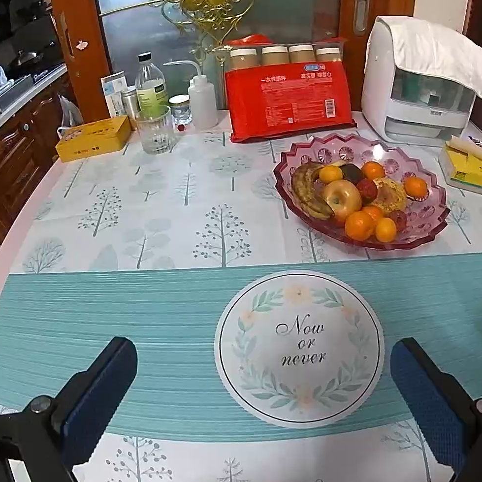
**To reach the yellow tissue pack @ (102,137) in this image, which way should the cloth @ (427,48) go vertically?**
Down.

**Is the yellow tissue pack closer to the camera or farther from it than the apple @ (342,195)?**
Farther.

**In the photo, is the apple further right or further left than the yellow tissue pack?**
Right.

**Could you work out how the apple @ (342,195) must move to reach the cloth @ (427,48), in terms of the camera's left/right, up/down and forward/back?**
Right by 22.0 centimeters, up by 32.9 centimeters, forward by 2.6 centimeters.

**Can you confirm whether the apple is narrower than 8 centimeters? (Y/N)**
Y.

